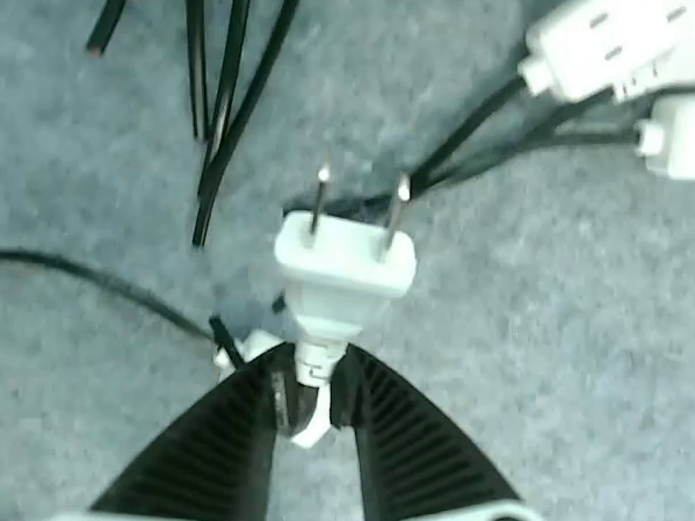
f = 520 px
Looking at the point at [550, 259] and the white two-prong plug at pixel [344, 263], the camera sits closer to the white two-prong plug at pixel [344, 263].
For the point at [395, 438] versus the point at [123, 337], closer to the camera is the point at [395, 438].
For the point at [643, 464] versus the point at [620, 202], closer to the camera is the point at [620, 202].
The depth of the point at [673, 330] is 23.0 cm.
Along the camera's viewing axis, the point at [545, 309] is 22.3 cm out.
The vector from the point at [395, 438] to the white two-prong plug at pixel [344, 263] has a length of 3.5 cm.
